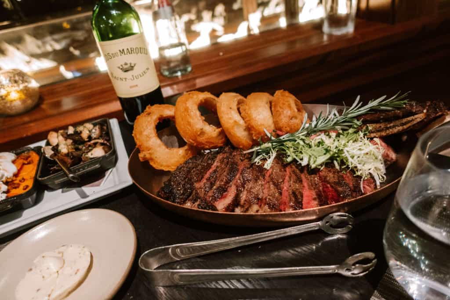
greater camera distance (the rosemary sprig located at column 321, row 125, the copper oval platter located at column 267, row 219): rosemary sprig
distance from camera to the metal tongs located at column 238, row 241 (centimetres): 39.2
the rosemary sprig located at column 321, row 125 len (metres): 0.244
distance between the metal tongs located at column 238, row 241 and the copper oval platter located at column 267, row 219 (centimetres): 4.2
